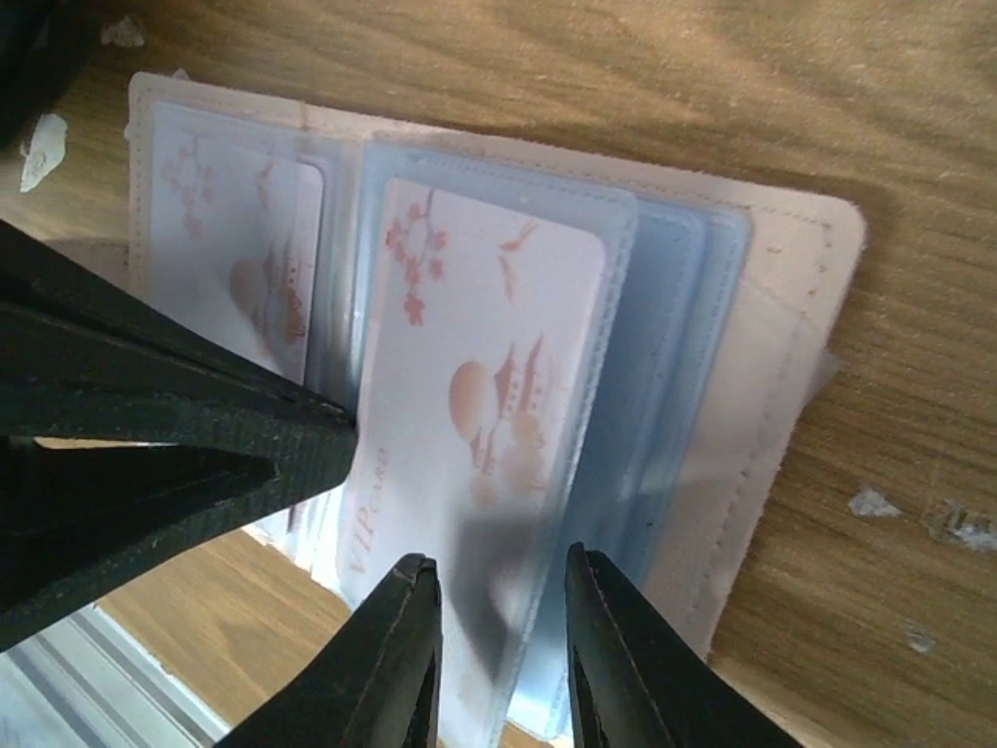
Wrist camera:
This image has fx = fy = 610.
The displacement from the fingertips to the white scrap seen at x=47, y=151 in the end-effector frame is 5.4 inches left, 2.1 inches up and 4.8 inches forward.
